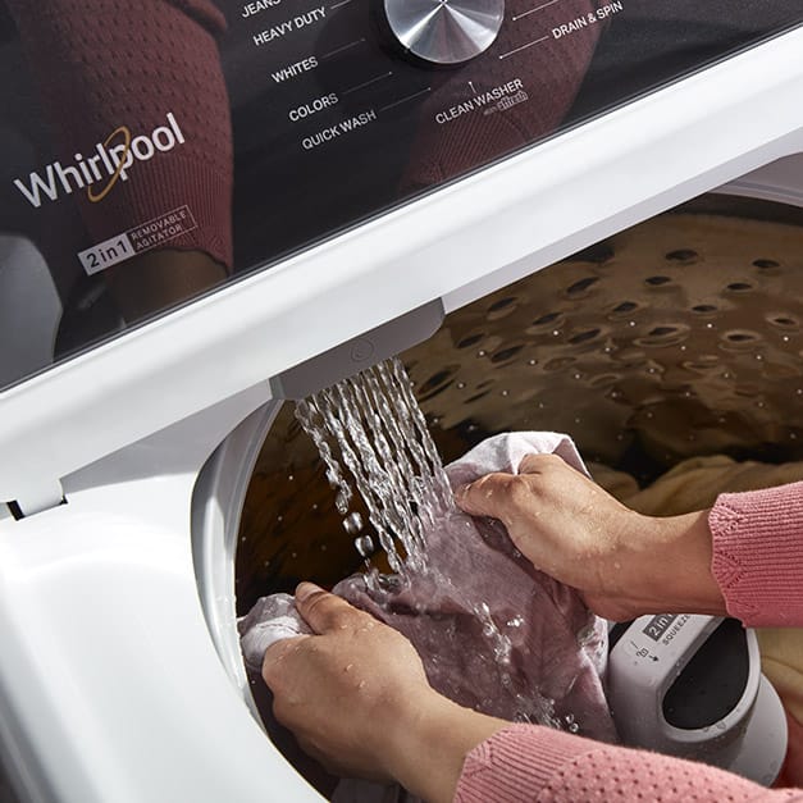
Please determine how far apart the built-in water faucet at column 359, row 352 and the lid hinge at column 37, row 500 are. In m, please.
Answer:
I get 0.30 meters.
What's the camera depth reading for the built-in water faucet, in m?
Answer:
That's 1.40 meters.
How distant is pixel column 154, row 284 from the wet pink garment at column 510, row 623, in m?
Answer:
About 0.63 meters.
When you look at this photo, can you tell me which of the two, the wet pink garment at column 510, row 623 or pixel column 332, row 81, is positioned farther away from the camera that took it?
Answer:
The wet pink garment at column 510, row 623 sits farther back.
